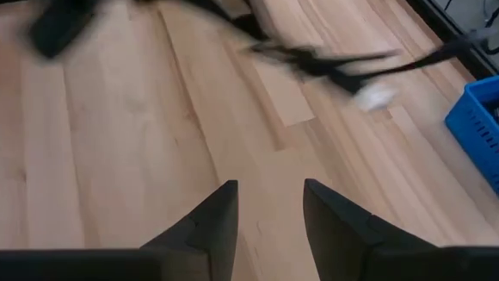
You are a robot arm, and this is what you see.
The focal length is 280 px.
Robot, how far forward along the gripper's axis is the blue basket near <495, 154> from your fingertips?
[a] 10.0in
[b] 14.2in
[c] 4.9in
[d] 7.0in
d
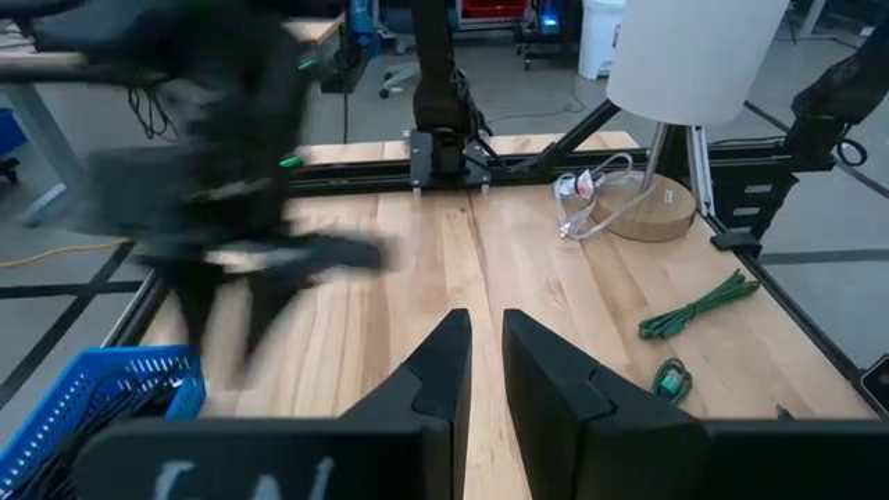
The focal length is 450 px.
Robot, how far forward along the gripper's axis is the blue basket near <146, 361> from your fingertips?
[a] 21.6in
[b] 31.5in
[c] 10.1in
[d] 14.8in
c
